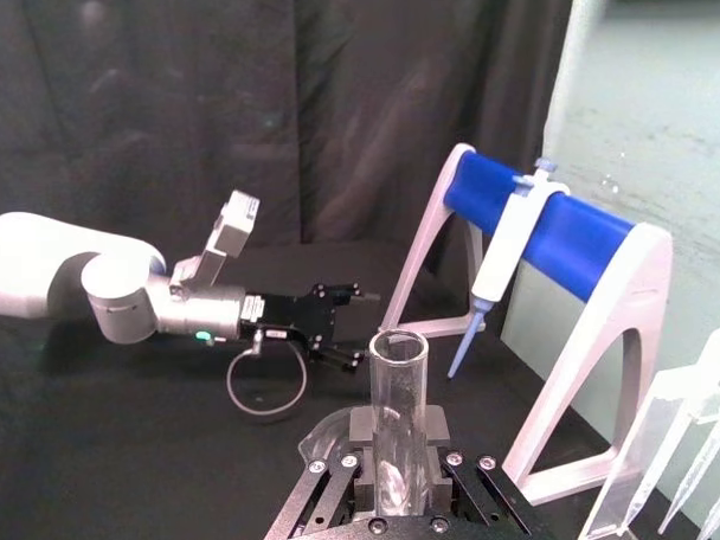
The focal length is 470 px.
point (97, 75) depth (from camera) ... 70.3 centimetres.
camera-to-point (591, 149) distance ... 84.5 centimetres.
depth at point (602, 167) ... 82.7 centimetres.
